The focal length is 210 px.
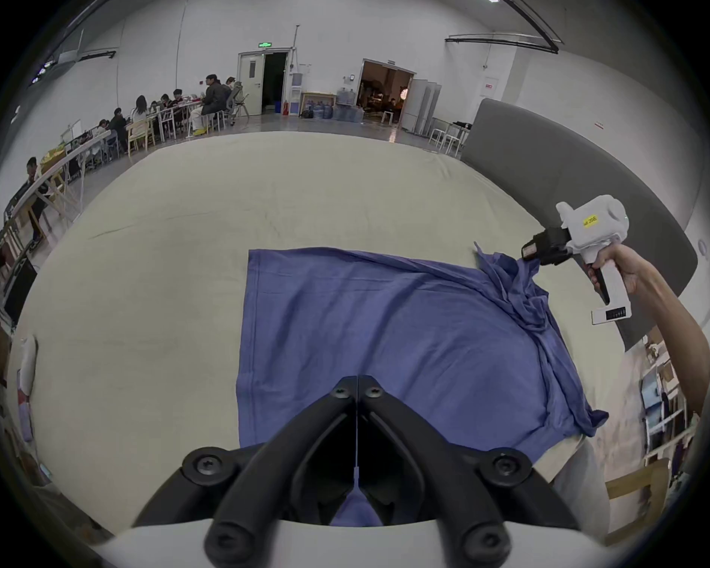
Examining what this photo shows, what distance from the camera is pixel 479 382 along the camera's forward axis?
22.4 cm

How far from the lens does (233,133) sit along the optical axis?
9.657ft

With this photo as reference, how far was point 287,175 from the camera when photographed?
1.650ft

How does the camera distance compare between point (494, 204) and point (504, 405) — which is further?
point (494, 204)

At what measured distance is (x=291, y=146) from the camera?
703 millimetres

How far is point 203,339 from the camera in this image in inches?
7.92

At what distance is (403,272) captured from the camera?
0.331 metres

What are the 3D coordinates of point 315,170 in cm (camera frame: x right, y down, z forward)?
(-11.1, -32.4, 55.1)

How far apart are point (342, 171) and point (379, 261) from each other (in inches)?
15.52

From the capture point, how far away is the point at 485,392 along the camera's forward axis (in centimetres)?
21.5

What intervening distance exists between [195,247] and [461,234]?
21.48 inches

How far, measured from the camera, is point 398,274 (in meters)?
0.325

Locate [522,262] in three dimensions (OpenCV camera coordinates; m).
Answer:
(0.339, -0.044, 0.346)

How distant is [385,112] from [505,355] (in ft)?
26.246

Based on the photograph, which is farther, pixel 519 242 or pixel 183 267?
pixel 519 242

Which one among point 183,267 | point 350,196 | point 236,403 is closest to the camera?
point 236,403

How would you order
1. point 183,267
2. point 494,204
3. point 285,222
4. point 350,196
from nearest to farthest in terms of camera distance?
point 183,267 → point 285,222 → point 350,196 → point 494,204

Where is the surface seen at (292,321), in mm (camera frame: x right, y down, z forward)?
(-73, 44, 243)

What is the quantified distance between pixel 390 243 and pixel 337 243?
3.80 inches

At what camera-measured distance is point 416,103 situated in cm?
463.2

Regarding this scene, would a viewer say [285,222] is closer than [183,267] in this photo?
No

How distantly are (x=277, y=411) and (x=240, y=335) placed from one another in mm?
95

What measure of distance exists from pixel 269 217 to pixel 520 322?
0.495 meters
